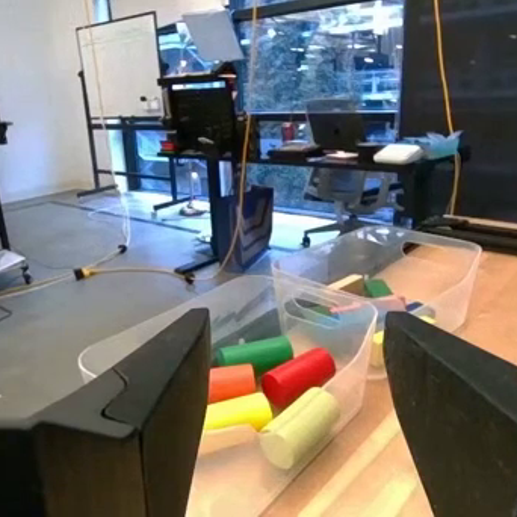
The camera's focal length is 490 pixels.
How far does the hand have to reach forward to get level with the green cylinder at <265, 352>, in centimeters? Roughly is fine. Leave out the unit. 26
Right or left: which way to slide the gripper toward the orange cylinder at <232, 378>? left
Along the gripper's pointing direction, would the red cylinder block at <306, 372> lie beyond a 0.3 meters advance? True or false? False.
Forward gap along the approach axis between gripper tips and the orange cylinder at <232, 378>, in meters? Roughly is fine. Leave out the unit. 0.23
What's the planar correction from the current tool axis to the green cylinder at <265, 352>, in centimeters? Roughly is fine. 1 right and 17 down
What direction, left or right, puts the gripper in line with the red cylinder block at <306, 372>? right
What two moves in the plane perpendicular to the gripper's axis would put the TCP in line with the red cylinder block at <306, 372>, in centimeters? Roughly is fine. 4 right and 17 down
